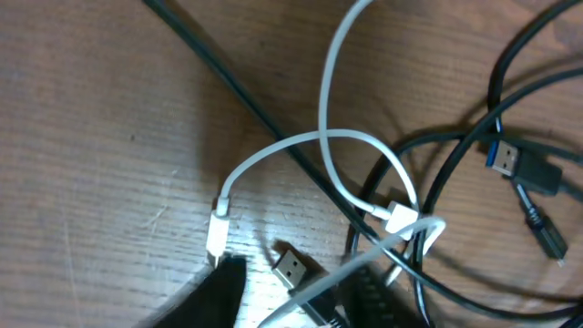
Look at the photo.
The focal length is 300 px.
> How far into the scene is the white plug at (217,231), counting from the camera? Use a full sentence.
In camera coordinates, the white plug at (217,231) has a depth of 5.0 in.
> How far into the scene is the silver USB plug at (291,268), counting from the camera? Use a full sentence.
In camera coordinates, the silver USB plug at (291,268) has a depth of 5.3 in.
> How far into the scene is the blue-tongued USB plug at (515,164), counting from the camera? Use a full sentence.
In camera coordinates, the blue-tongued USB plug at (515,164) has a depth of 5.3 in.
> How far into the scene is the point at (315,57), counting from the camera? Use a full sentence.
In camera coordinates, the point at (315,57) has a depth of 4.8 in.
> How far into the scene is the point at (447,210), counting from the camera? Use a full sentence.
In camera coordinates, the point at (447,210) has a depth of 5.6 in.
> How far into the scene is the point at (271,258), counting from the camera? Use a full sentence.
In camera coordinates, the point at (271,258) has a depth of 5.3 in.
